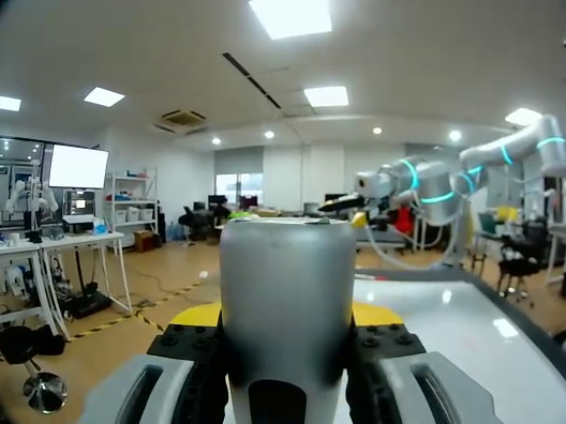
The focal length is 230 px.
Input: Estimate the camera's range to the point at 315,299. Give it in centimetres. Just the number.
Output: 6.8
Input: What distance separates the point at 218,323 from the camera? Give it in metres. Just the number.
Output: 0.082
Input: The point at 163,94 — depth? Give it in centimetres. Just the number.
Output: 275.8
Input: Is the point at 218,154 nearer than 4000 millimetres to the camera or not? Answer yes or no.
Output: no
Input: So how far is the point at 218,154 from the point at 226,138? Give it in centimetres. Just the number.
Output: 86.6
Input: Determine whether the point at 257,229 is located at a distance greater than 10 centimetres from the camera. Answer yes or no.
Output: no
